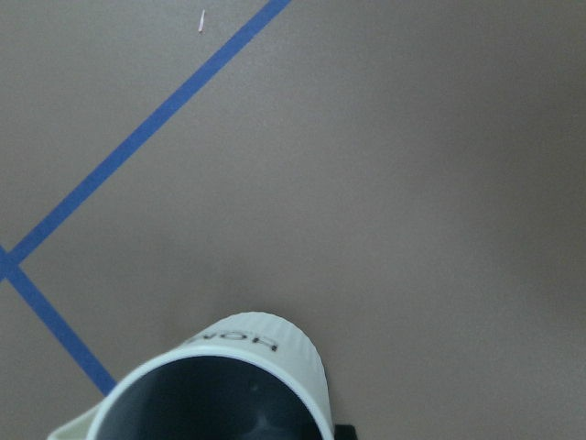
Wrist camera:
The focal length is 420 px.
From the viewpoint of this shot, is the spot at (x=380, y=241) under 15 cm away? Return a boolean. -> false
Give me the depth of the spot at (x=353, y=275). (in cm) Number only. -> 23.9
Give the depth of the spot at (x=58, y=152) relative to the camera. (in cm) Number only. -> 25.9
